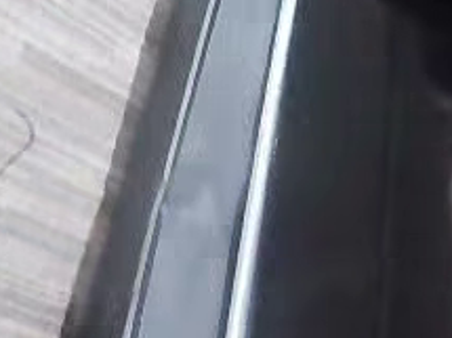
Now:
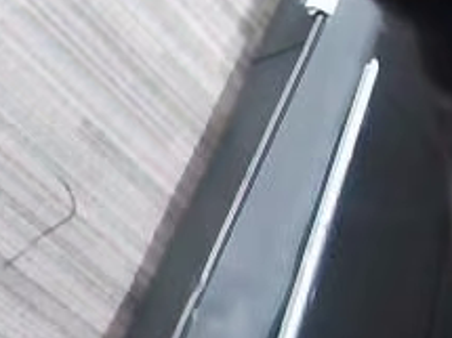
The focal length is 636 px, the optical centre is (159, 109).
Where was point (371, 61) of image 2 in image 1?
out of view
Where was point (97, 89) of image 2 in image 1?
[31, 11]
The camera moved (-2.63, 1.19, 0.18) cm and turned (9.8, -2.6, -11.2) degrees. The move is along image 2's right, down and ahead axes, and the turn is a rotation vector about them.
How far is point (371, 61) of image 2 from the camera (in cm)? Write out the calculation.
Same point in image 1: out of view, so can't triangulate
Estimated depth ≈ 72.6 cm
